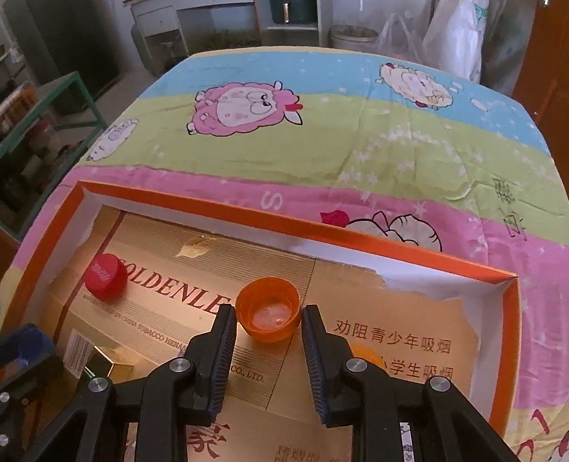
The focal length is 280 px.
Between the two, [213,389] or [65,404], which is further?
[65,404]

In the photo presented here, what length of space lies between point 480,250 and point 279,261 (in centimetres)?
13.3

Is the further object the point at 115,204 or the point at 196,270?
the point at 115,204

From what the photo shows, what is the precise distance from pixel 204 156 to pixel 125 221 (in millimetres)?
83

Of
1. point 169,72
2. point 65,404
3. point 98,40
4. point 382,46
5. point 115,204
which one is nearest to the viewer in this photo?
point 65,404

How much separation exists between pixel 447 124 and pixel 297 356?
247mm

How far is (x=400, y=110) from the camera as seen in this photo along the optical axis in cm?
23.3

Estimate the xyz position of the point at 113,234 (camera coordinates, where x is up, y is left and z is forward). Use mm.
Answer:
(-1, 126, 176)

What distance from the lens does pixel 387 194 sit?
178 mm

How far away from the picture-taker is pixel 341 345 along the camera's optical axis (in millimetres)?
91

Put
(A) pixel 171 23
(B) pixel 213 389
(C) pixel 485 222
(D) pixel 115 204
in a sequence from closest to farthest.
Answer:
(B) pixel 213 389 < (C) pixel 485 222 < (D) pixel 115 204 < (A) pixel 171 23

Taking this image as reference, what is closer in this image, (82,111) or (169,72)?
(169,72)

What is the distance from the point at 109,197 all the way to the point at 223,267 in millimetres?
108

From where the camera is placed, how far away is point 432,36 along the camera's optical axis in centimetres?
87.2

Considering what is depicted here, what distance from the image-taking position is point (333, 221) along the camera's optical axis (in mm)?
168

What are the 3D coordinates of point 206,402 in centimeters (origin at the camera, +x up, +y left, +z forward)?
(-4.9, 2.2, 6.5)

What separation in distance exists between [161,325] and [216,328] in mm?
60

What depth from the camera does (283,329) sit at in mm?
116

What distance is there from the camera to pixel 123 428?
0.185ft

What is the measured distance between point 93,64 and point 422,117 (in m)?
2.692

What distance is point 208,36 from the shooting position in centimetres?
144.6

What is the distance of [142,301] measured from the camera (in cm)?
14.6

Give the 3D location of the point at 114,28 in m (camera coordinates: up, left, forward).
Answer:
(1.854, 1.485, 1.618)
